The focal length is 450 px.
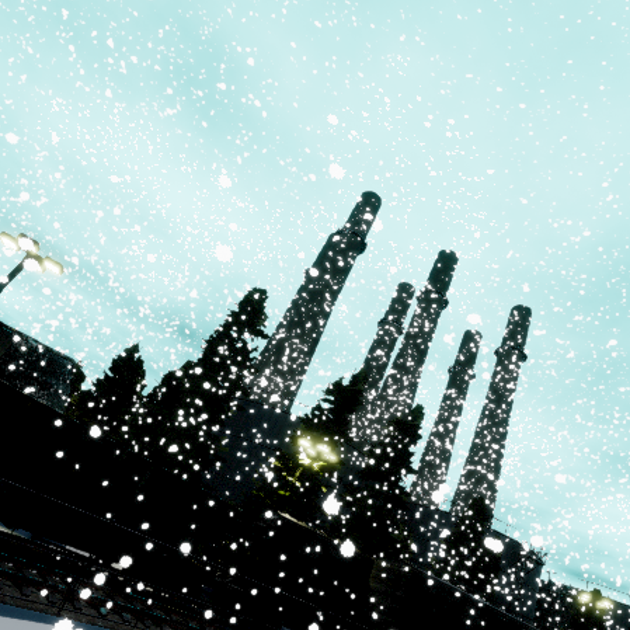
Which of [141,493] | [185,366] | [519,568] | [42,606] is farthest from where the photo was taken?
[519,568]

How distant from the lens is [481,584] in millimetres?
32086

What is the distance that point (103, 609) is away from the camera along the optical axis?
1144cm

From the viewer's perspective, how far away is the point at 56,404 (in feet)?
119

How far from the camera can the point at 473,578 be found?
1263 inches

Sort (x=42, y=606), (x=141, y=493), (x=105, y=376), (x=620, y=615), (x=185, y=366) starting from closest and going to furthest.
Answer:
(x=42, y=606) < (x=141, y=493) < (x=105, y=376) < (x=185, y=366) < (x=620, y=615)

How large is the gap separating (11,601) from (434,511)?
38077 mm

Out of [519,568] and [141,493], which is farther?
[519,568]

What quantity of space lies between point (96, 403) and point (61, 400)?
16.3m

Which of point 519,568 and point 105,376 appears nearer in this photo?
point 105,376

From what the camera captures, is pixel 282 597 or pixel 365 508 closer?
pixel 282 597

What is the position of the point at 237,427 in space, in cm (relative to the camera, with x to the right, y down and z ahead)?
(-587, 905, 3430)

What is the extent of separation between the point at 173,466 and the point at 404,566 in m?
16.1

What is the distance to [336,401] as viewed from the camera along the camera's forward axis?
2876 centimetres

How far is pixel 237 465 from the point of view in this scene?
3225cm

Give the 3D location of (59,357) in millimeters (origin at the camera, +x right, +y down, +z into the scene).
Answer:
(-16555, 3151, 30347)

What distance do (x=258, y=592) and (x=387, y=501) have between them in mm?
12617

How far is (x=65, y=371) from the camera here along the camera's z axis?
33.4 meters

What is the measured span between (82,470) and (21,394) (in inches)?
125

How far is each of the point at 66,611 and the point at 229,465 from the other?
22.2m

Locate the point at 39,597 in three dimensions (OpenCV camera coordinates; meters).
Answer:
(-6.63, 6.93, 10.54)

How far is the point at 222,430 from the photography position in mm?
34688

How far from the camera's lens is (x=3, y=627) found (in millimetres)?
7511
